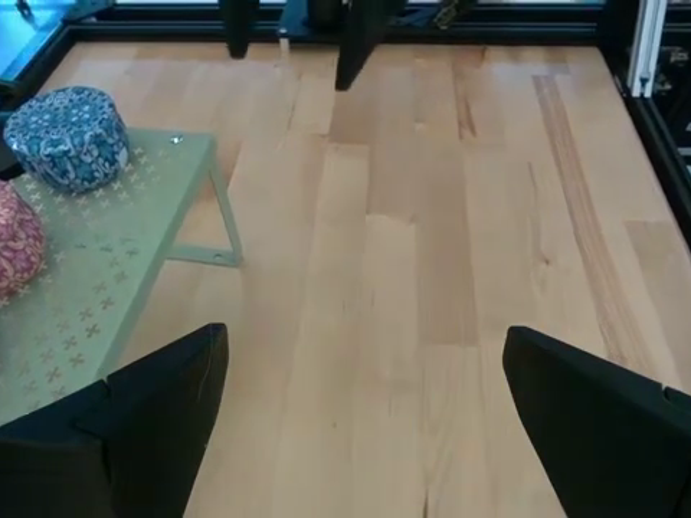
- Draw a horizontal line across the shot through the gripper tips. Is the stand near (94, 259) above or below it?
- above
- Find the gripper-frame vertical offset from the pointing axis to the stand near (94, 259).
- down by 1.2 inches
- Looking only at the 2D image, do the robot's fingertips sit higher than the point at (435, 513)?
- yes
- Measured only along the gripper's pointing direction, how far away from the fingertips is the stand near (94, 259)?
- 5.6 inches
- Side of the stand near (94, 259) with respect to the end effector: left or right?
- left
